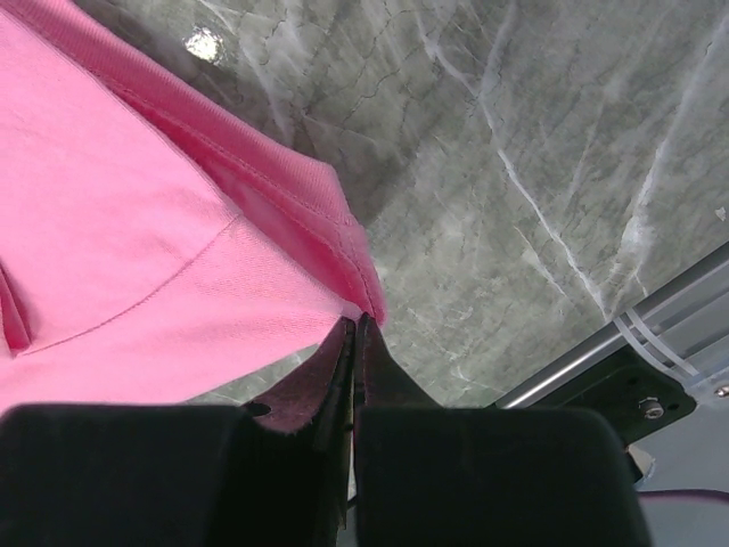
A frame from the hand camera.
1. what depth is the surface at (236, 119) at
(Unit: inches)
5.8 in, roughly.
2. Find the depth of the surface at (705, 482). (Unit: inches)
Its depth is about 12.9 in.
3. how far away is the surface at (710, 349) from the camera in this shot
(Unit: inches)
It's about 9.2 in away.
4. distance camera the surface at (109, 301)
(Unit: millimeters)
Approximately 190 mm.
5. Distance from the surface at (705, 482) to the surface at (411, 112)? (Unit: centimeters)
Straight line: 35.7 cm.
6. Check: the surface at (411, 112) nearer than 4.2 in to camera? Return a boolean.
false
